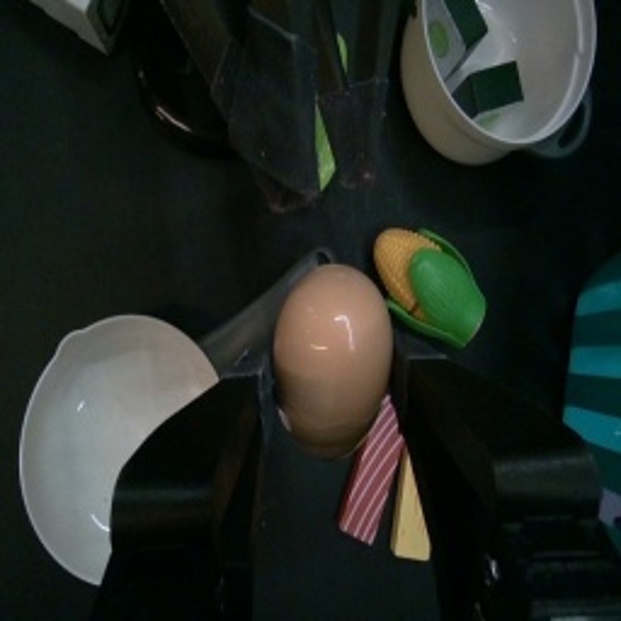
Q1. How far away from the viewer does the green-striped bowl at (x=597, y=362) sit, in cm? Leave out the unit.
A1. 27.2

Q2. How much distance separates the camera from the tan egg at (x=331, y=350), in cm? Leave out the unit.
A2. 11.2

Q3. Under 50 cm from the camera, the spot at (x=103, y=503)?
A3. yes

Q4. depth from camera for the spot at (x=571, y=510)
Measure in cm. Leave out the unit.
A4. 7.1

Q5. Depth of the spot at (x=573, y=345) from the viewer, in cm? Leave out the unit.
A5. 30.2

